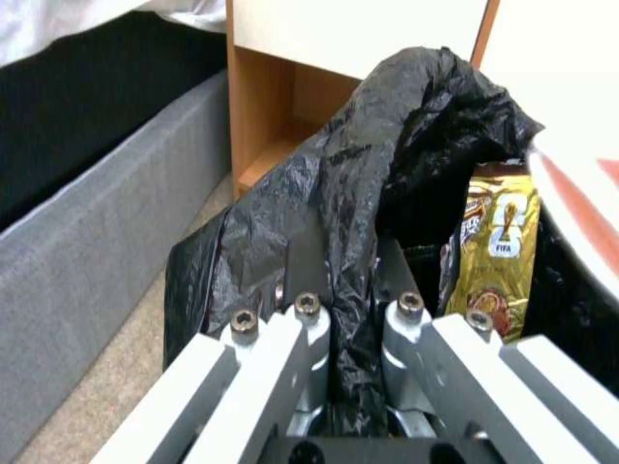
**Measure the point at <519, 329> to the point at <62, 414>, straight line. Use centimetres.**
53.2 centimeters.

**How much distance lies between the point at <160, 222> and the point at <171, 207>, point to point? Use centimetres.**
3.4 centimeters.

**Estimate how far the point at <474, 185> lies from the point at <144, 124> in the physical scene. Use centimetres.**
49.8 centimeters.

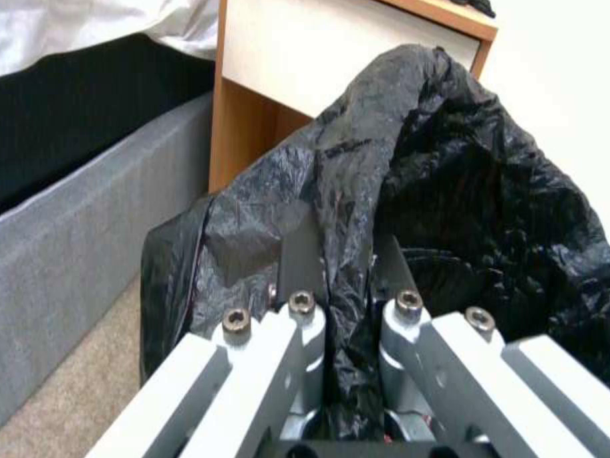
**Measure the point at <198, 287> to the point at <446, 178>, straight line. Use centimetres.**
13.2 centimeters.

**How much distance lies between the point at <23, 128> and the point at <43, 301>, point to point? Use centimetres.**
15.9 centimeters.

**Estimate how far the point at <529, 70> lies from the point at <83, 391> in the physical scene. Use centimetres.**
91.2 centimeters.

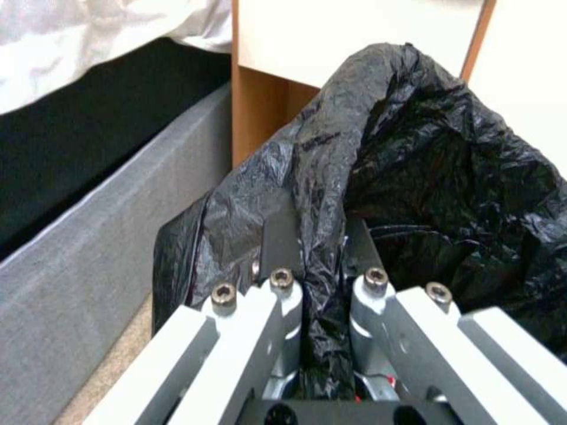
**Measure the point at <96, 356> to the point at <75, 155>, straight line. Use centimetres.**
22.9 centimeters.

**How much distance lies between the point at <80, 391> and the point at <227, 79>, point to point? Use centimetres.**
54.8 centimeters.

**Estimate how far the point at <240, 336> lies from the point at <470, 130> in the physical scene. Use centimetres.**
17.6 centimeters.

